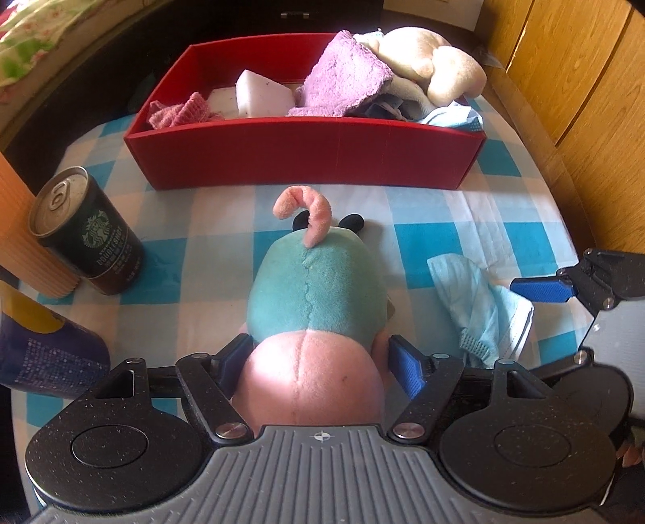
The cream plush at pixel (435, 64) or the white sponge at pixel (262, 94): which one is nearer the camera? the cream plush
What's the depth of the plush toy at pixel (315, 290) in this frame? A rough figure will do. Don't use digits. one hundred twenty-five millimetres
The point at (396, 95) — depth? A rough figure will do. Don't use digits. two hundred one millimetres
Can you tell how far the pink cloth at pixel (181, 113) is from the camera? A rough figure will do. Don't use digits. one hundred eighty-nine millimetres
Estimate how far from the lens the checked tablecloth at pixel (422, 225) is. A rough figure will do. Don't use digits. two hundred thirty-four millimetres
